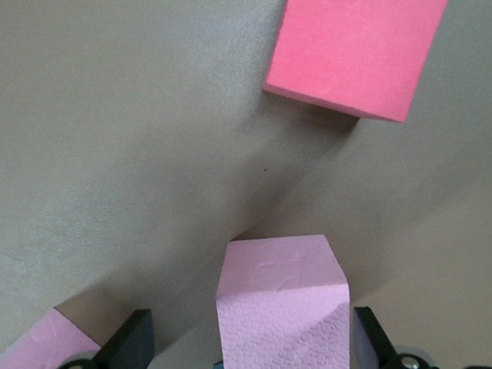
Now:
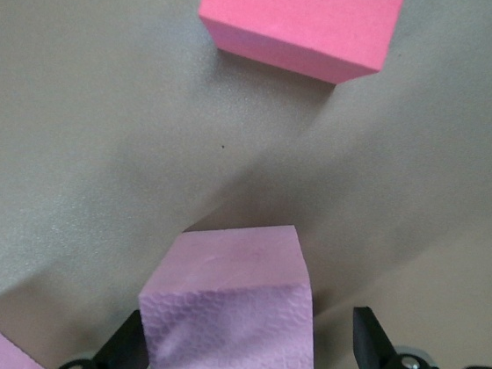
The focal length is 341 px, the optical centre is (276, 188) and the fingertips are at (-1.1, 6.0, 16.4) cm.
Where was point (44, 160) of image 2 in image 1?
[113, 182]
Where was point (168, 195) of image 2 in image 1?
[218, 210]
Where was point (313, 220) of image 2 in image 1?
[338, 229]
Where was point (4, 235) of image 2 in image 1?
[80, 243]
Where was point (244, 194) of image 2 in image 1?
[282, 209]
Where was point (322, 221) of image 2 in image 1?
[346, 230]
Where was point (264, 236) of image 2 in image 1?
[301, 244]
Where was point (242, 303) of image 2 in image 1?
[295, 301]
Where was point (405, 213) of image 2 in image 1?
[416, 222]
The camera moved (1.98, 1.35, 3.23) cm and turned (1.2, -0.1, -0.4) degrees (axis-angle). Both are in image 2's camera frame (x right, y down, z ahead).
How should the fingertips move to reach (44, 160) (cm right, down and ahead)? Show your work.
In image 1: (113, 182)
Lens distortion: small
Corrected for the turn = (113, 182) rotated by (-1.2, 0.1, 0.4) degrees = (114, 188)
Disparity in x = 114 - 44 = 70 px
Pixels from centre = 114 - 276 = -162 px
Depth = (focal length * move right - pixels from centre * move ahead) / disparity = (341 * 1.98 - (-162) * 3.23) / 70 = (675.18 - (-523.26)) / 70 = 1198.44 / 70 = 17.1 cm
Right of the camera: about -11.8 cm
Down from the camera: about -1.4 cm
From the fingertips = (right, down, depth) - fingertips = (-11.8, -1.4, 17.1) - (-1.1, 6.0, 16.4) = (-10.7, -7.4, 0.7) cm
Is that point where the fingertips would close? no
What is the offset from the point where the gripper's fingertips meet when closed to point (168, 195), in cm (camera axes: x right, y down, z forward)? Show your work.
In image 1: (218, 210)
Lens distortion: small
Corrected for the turn = (218, 210) rotated by (-1.2, 0.1, 0.4) degrees = (218, 217)
Disparity in x = 218 - 168 = 50 px
Pixels from centre = 218 - 276 = -58 px
Depth = (focal length * move right - pixels from centre * move ahead) / disparity = (341 * 1.98 - (-58) * 3.23) / 50 = (675.18 - (-187.34)) / 50 = 862.52 / 50 = 17.3 cm
Right of the camera = (x - centre x) * depth / focal length = (168 - 276) * 17.3 / 341 = -5.5 cm
Down from the camera = (y - centre y) * depth / focal length = (195 - 188) * 17.3 / 341 = 0.4 cm
From the fingertips = (right, down, depth) - fingertips = (-5.5, 0.4, 17.3) - (-1.1, 6.0, 16.4) = (-4.4, -5.6, 0.9) cm
Is that point where the fingertips would close? no
